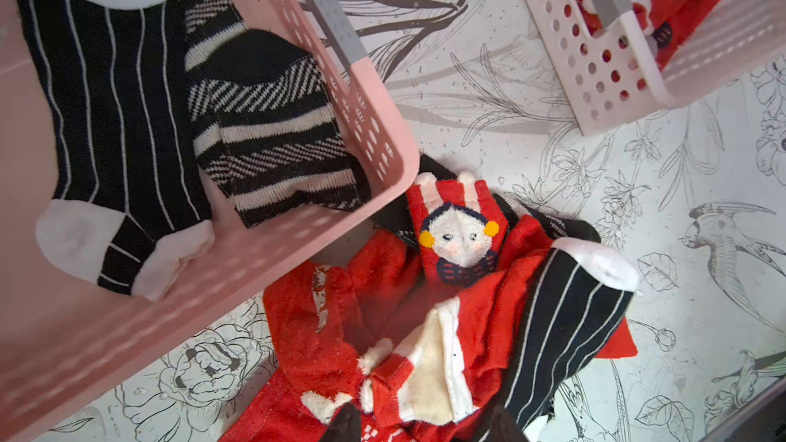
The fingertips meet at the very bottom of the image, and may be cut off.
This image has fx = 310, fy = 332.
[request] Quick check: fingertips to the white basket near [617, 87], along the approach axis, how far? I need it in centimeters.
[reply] The white basket near [617, 87] lies ahead of the gripper tips, along the gripper axis, by 18.5 centimeters.
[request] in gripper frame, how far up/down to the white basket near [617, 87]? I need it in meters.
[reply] The up/down offset of the white basket near [617, 87] from the tool axis, in the gripper frame, is 0.084 meters up.
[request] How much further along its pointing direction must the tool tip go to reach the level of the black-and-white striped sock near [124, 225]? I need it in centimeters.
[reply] The gripper's remaining advance to be level with the black-and-white striped sock near [124, 225] is 11.7 centimeters.
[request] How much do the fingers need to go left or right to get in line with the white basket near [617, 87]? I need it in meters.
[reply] The arm's lateral step to align the jaws with the white basket near [617, 87] is 0.138 meters right.
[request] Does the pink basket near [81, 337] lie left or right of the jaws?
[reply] The pink basket near [81, 337] is positioned to the gripper's left.
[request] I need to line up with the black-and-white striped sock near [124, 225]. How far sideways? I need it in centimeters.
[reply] Compared with the fingertips, the black-and-white striped sock near [124, 225] sits off to the side by 18.9 centimeters left.
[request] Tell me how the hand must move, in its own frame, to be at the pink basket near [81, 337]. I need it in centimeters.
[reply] The hand-frame displacement from the fingertips to the pink basket near [81, 337] is 22.2 centimeters left, 5.0 centimeters down and 9.1 centimeters forward.
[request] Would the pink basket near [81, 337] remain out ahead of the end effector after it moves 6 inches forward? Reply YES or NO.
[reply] NO.
